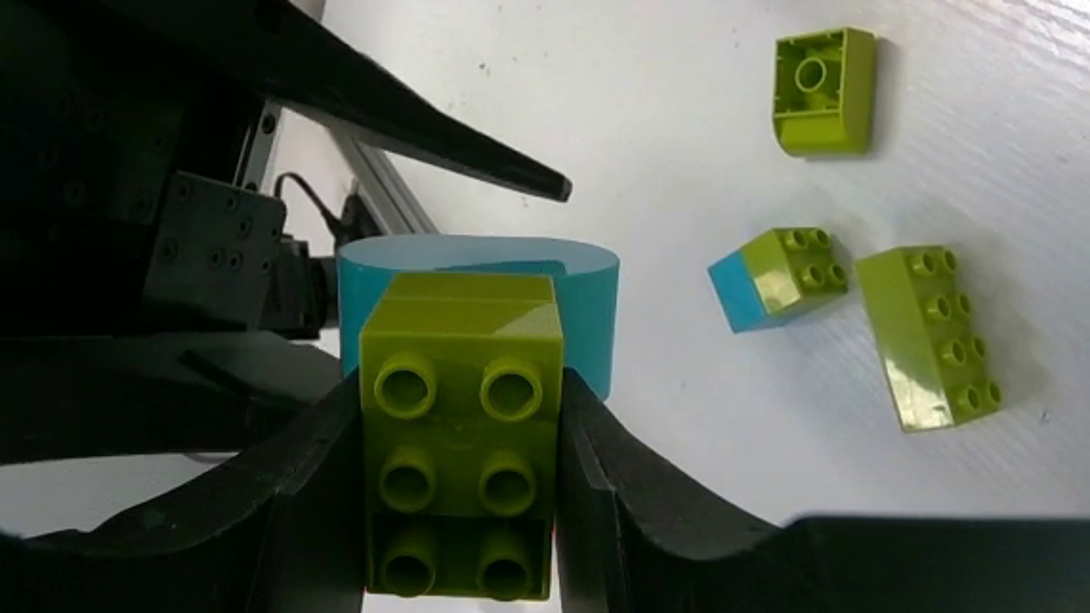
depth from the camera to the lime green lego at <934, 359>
0.252 meters
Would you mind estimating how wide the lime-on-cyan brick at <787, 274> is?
0.036 meters
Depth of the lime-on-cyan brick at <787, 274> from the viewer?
0.297 meters
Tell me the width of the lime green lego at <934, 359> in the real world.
0.034 meters
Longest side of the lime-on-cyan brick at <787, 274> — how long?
0.050 meters
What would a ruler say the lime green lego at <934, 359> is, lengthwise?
0.061 meters
